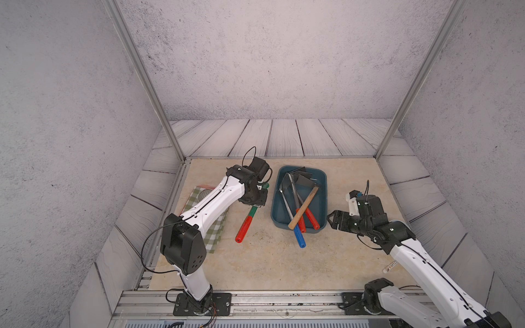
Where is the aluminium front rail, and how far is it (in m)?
(298, 308), 0.740 m
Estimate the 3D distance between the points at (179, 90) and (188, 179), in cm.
45.5
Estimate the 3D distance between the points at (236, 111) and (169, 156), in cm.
45.3
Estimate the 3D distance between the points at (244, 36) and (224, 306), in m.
1.01
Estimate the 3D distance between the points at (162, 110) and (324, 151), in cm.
90.8
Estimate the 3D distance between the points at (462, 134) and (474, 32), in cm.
32.6
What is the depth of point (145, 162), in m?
0.92
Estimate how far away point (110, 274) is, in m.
0.71
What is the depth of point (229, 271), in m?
0.83
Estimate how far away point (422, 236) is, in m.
0.92
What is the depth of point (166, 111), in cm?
103.6
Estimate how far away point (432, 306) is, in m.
0.75
